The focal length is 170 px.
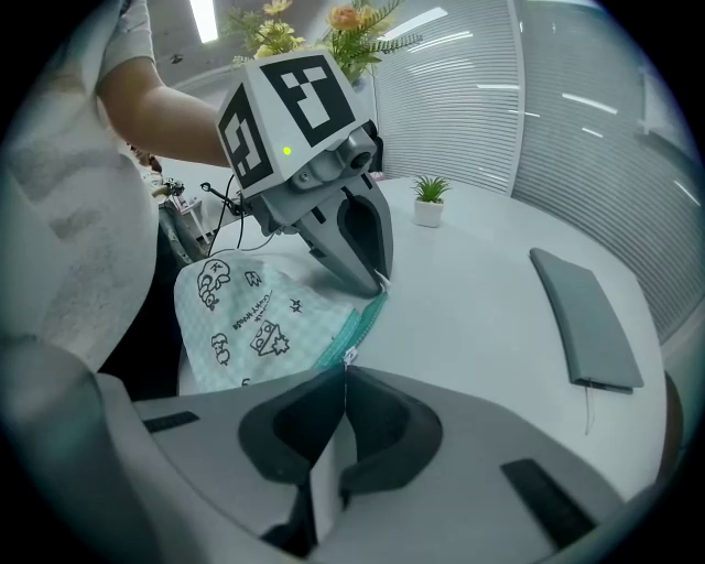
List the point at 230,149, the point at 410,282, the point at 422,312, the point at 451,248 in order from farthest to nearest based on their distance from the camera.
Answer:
the point at 451,248 > the point at 410,282 > the point at 422,312 > the point at 230,149

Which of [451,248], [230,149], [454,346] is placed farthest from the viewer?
[451,248]

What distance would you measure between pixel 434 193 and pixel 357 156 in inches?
8.12

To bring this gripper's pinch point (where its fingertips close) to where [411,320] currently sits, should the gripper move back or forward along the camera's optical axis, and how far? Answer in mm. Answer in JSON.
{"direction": "forward", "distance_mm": 40}

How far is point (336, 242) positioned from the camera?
13.5 cm

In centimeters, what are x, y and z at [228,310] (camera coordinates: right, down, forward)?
(-9.5, 2.2, 11.2)

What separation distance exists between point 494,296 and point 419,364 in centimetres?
12.2

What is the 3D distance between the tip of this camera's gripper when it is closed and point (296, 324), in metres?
0.040

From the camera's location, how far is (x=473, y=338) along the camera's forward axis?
122mm

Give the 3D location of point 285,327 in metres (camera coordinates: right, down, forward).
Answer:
(-0.047, 0.033, 0.114)

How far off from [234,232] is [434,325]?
46.7cm

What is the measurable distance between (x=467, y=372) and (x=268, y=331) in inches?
6.07

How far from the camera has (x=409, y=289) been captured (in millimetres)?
175

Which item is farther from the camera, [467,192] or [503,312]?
[467,192]

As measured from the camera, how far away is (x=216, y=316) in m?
0.107

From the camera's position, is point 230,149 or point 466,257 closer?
point 230,149

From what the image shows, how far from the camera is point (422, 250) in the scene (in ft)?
0.749

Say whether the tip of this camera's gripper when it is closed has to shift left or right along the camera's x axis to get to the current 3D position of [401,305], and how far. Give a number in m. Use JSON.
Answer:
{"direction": "right", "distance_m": 0.058}

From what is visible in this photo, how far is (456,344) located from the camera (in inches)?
4.80

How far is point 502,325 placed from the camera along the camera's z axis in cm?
12.5

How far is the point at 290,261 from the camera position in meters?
0.240

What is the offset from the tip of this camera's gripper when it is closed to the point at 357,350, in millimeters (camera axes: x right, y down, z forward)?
(13, 4, 24)

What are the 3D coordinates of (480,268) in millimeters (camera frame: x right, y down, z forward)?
(173, -18, 187)

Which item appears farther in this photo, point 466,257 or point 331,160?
point 466,257

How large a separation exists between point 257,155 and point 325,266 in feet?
0.328

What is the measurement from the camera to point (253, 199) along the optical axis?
0.109m

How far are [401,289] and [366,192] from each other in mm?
106
